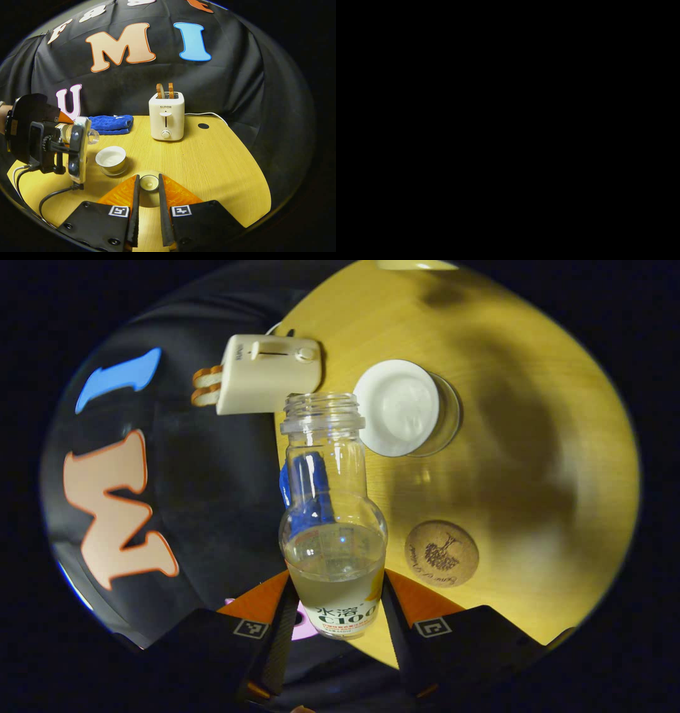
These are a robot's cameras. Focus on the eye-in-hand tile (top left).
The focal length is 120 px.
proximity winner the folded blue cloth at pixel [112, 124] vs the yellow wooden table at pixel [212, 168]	The yellow wooden table
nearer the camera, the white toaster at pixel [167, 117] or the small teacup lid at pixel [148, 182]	The small teacup lid
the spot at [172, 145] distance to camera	401 millimeters
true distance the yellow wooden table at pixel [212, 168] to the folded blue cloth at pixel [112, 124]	454 millimeters
